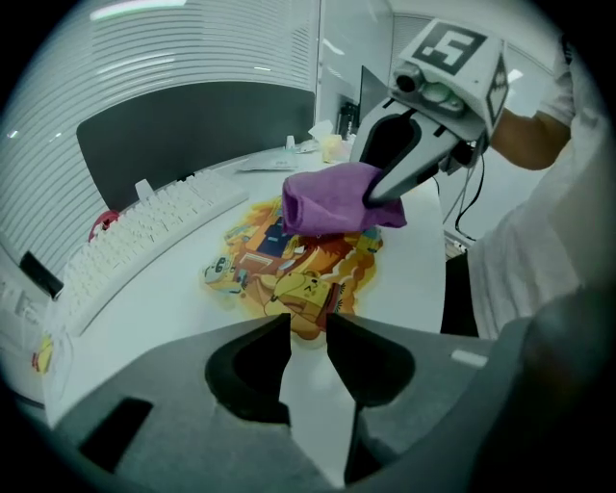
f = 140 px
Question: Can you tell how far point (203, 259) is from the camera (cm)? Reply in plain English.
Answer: Point (203, 259) has a depth from the camera of 15.1 cm.

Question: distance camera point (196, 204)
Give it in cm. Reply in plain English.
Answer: Along the camera's viewing axis, point (196, 204) is 18.9 cm out.

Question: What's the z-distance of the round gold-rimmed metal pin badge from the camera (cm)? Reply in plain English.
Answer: This image doesn't seem to have a round gold-rimmed metal pin badge in it.

